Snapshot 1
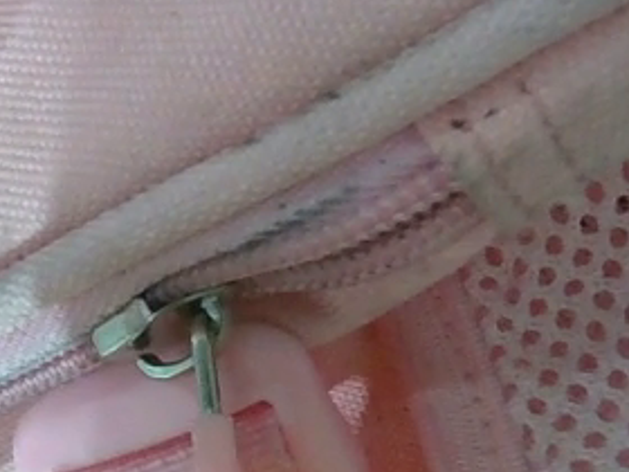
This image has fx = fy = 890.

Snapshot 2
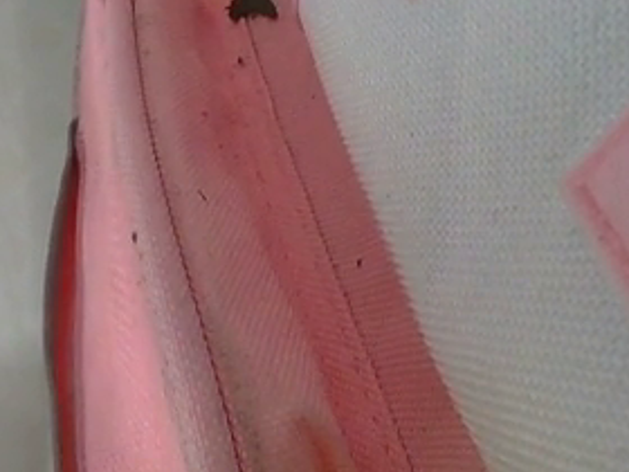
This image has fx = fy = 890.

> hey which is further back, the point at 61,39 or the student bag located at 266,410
the point at 61,39
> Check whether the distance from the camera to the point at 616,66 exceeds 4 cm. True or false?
true
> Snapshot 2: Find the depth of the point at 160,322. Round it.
approx. 9 cm
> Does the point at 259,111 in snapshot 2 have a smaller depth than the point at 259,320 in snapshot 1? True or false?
false
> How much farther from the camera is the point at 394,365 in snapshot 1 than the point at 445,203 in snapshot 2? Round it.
2 cm
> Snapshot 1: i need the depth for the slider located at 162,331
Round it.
approx. 11 cm
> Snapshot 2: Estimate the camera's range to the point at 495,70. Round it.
approx. 10 cm
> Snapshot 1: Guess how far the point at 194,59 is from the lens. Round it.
approx. 10 cm
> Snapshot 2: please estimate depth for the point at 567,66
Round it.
approx. 9 cm
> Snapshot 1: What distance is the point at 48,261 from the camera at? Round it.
approx. 10 cm
